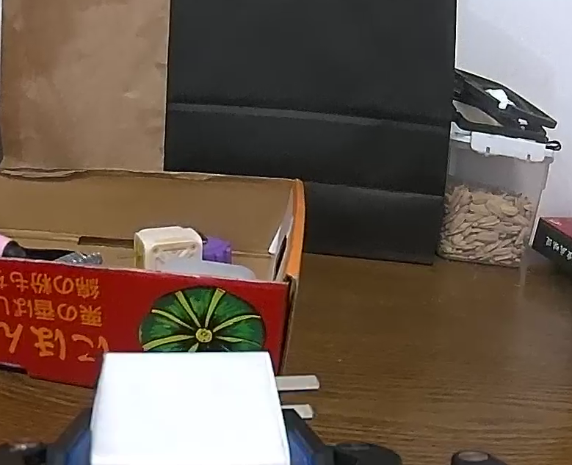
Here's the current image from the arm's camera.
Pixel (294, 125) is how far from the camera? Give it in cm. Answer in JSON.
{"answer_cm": 47.1}

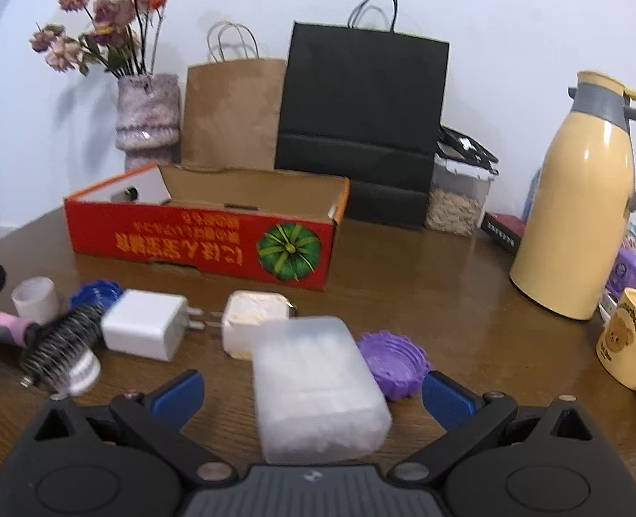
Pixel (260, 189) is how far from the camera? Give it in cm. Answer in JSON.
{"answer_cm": 51.5}

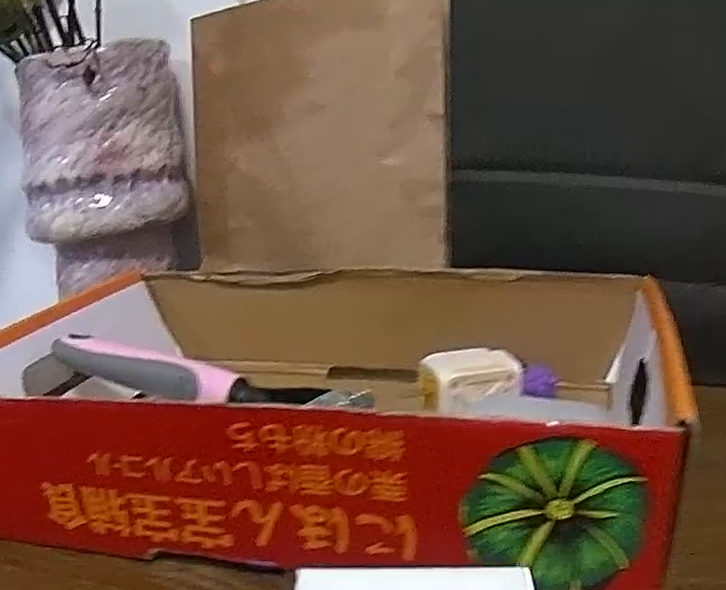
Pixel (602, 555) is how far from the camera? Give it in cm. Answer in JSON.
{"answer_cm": 22.4}

